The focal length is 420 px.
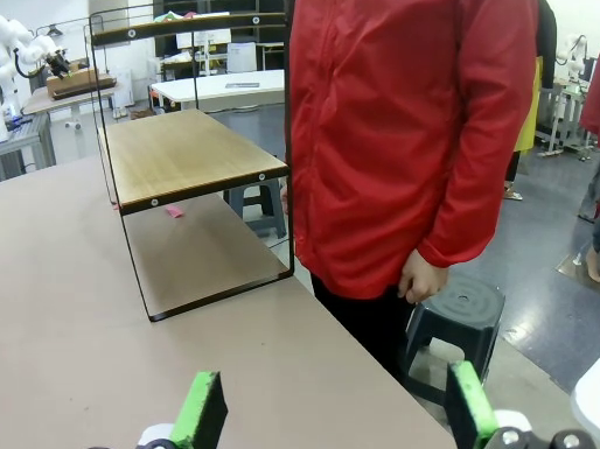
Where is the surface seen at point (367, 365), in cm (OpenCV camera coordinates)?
(7.3, 15.3, 43.4)

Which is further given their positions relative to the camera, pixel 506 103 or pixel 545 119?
pixel 545 119

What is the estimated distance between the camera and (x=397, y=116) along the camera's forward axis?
0.547 metres

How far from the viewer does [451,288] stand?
1302 mm

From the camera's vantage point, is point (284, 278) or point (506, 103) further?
point (284, 278)

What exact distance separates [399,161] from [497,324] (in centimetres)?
87.5

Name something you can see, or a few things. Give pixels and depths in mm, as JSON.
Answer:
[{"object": "dark stool", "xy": [452, 317], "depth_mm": 1176}]

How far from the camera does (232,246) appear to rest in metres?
0.661

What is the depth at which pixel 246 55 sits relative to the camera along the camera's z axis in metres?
5.065

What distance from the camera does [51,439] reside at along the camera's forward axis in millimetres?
334

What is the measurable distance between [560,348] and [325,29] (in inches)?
66.80

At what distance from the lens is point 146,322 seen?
0.496 m

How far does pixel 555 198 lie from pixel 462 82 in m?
3.094

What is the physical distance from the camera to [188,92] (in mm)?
1874

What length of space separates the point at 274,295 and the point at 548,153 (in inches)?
174.04

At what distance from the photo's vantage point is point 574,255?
7.299 feet

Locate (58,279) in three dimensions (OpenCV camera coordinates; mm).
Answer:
(-376, 78, 576)

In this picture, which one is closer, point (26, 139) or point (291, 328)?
point (291, 328)
